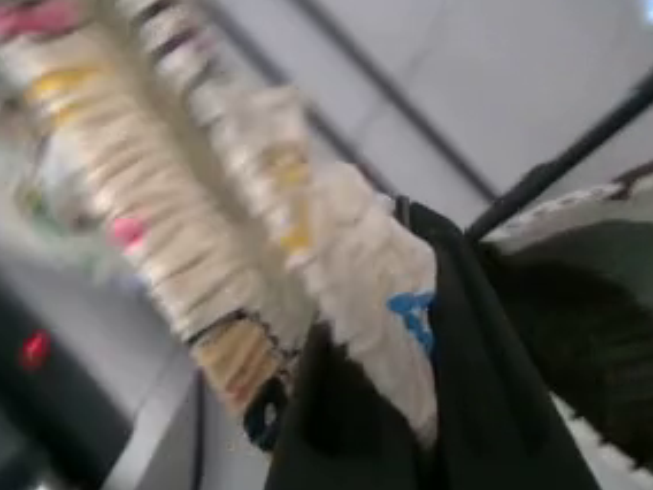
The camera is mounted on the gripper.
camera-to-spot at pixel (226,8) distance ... 1.23 metres.
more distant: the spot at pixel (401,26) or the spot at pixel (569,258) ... The spot at pixel (401,26).
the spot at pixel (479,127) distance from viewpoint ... 1.28 metres.
